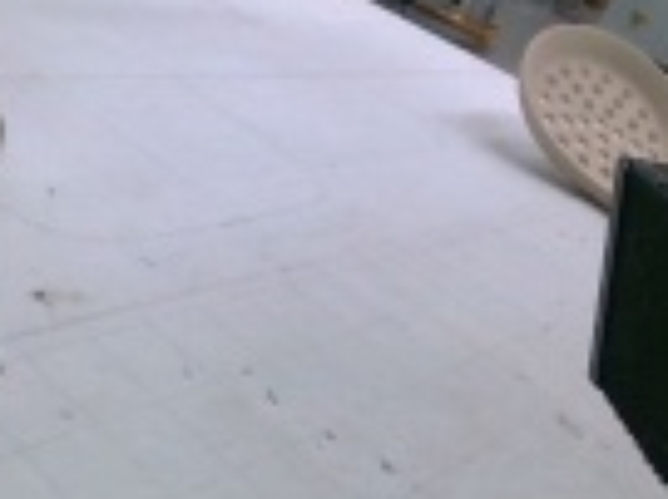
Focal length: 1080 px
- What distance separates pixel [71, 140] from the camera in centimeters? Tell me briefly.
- Roughly 34.0 cm.
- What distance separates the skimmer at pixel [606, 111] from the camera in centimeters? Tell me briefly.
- Roughly 54.6 cm.
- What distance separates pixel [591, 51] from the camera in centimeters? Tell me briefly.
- Roughly 55.3 cm.
